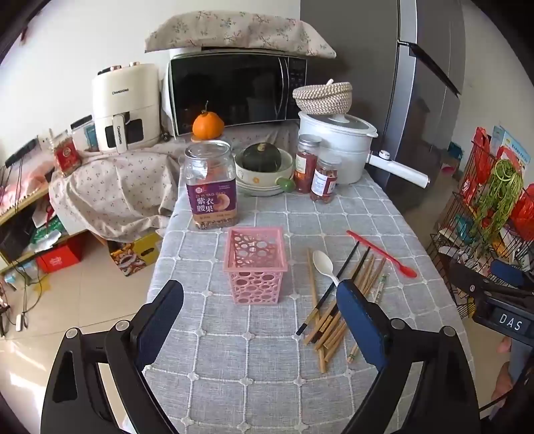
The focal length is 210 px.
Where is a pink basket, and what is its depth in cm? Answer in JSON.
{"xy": [249, 279], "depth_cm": 25.8}
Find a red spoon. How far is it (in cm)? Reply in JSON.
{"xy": [409, 271], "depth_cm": 33.8}
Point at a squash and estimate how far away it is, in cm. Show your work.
Position in the image: (260, 157)
Opposite edges: (241, 157), (281, 157)
Size in the image = 281 - 241 = 40 px
Physical size ≈ 9.9 cm
Distance = focal length · physical size / size in the image = 210 · 9.9 / 40 = 52.0 cm
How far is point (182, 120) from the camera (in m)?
0.514
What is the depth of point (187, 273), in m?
0.346
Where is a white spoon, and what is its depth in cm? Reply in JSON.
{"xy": [321, 261], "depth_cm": 36.0}
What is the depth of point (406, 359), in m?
0.046
